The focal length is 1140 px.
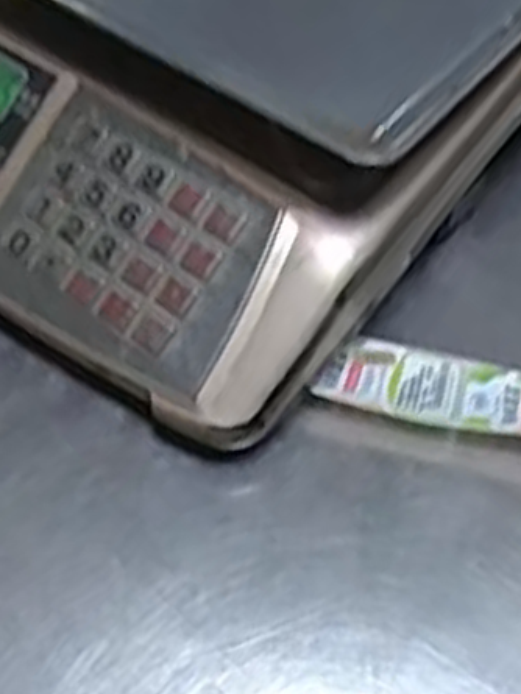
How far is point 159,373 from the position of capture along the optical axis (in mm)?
503

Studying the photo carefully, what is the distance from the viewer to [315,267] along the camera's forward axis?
1.638ft

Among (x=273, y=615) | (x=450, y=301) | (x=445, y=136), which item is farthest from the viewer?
(x=450, y=301)

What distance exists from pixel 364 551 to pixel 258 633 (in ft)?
0.19

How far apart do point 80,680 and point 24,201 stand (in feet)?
0.73

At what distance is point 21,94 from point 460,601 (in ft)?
1.03

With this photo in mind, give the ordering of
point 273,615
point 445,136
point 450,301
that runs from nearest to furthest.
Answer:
point 273,615
point 445,136
point 450,301

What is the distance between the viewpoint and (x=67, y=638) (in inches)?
18.45

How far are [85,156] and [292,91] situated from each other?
10.1 cm

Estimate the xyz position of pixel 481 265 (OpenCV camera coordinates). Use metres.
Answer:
(0.113, -0.042, 0.591)

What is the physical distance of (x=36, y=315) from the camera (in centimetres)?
52.9

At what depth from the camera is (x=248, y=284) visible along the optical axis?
0.49 metres

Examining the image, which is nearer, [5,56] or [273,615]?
[273,615]

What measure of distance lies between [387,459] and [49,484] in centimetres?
15.3

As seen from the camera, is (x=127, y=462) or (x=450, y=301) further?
(x=450, y=301)

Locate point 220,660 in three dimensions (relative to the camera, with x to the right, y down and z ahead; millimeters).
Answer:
(-16, 128, 466)

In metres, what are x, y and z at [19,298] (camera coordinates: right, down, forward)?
(-0.114, -0.023, 0.535)

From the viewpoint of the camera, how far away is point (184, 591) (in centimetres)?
48.1

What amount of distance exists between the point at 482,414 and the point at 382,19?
0.637ft

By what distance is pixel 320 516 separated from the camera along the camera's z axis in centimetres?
50.0

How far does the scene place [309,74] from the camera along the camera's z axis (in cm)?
53.5

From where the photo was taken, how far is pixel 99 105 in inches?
21.11
